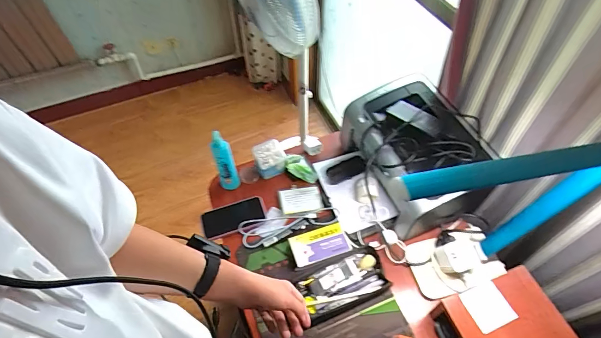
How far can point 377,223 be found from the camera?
0.84 meters

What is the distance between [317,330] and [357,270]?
0.15 meters

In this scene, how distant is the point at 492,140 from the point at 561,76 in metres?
0.22

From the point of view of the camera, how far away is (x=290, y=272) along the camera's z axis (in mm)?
786

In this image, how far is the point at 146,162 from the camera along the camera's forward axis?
1850mm

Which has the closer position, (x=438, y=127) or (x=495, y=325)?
(x=495, y=325)

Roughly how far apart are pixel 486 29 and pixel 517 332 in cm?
58.4

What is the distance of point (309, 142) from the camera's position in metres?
0.99

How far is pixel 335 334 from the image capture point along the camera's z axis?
2.394 feet

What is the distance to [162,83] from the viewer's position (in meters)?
2.10

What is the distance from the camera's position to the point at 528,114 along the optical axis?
0.64 meters

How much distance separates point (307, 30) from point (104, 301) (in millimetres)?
812

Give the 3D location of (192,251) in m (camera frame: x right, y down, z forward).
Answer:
(-0.167, 0.128, 0.537)

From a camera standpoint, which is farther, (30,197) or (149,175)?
(149,175)

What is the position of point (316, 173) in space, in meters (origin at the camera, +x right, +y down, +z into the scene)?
(0.041, 0.012, 0.912)

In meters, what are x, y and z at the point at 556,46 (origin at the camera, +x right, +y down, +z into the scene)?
(0.397, -0.190, 0.540)

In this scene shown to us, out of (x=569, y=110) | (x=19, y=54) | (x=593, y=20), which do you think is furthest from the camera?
(x=19, y=54)

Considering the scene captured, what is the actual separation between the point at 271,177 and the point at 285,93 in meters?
1.25

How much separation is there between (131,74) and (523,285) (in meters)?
1.98

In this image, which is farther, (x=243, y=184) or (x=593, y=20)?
(x=243, y=184)

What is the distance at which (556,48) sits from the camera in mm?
542

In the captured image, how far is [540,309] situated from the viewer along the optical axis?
65.9 centimetres

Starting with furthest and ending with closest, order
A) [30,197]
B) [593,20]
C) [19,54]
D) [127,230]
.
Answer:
[19,54] → [593,20] → [127,230] → [30,197]
